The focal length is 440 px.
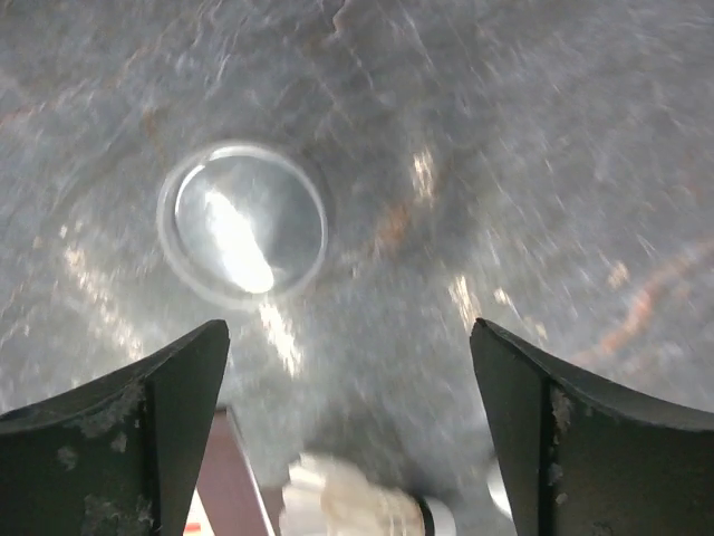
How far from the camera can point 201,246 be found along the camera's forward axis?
0.588ft

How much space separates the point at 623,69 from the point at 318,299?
0.142 metres

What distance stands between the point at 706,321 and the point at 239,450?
224 millimetres

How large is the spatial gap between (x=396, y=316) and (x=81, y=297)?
138 mm

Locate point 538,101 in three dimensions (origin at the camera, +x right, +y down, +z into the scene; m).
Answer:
(0.066, -0.060, 0.156)

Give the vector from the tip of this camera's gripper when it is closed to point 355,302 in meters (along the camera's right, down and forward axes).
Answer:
(0.002, -0.007, 0.038)

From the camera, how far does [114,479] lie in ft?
0.262

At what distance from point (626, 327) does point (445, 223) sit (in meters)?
0.095

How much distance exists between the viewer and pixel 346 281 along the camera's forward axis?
0.184 metres

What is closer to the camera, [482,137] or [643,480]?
[643,480]

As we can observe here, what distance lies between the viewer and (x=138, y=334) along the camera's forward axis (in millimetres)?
196

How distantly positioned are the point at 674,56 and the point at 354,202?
0.122m

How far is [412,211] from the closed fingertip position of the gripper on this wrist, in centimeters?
5.5

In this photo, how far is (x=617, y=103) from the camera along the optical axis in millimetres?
155

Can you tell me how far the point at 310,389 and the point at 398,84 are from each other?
0.137 m

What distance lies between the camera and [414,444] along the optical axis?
0.216 metres

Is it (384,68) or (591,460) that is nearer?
(591,460)

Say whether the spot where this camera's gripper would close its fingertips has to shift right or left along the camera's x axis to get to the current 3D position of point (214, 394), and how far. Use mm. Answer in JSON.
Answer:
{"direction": "left", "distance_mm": 42}

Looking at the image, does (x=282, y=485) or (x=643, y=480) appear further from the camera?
(x=282, y=485)

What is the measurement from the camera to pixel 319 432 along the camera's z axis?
214 millimetres

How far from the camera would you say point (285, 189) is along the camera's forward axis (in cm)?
17.0

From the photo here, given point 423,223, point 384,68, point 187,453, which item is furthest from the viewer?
point 423,223

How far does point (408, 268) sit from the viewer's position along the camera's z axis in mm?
181

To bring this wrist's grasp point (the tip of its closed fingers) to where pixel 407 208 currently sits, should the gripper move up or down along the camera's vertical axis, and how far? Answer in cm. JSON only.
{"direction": "up", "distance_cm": 4.5}

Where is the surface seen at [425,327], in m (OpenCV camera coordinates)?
(0.031, 0.026, 0.191)

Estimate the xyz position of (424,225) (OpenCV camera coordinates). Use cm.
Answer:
(2.8, -1.7, 17.4)

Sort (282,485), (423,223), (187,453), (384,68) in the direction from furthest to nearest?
(282,485)
(423,223)
(384,68)
(187,453)
